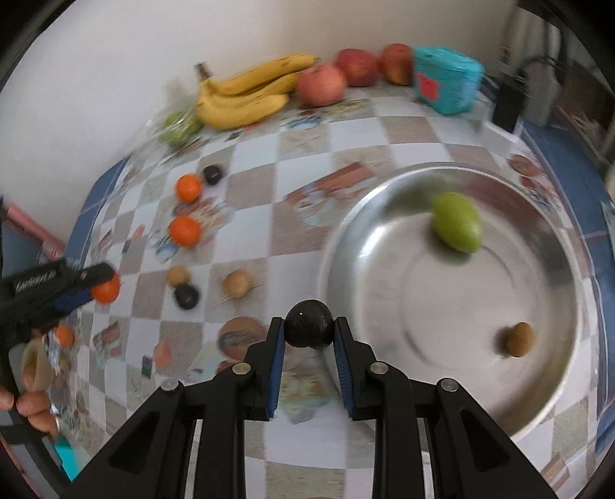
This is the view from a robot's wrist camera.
Input: Give me the depth of the spot at column 223, row 105. Write numbers in words.
Output: thirty-two centimetres
Input: Where along the depth axis is the spot at column 231, row 106, counting from the camera? Write numbers in words.
Output: thirty-one centimetres
Input: What is the Euclidean distance between the spot at column 231, row 106 and the spot at column 345, row 381? Write numbers in words.
Output: forty-one centimetres
